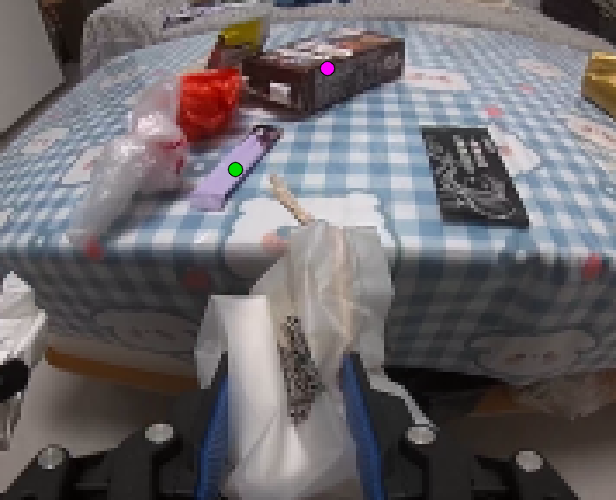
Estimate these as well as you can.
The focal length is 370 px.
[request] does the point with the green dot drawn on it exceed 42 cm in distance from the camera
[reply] No
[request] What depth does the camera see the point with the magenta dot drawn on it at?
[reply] 29.4 cm
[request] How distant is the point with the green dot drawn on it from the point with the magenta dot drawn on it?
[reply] 12.9 cm
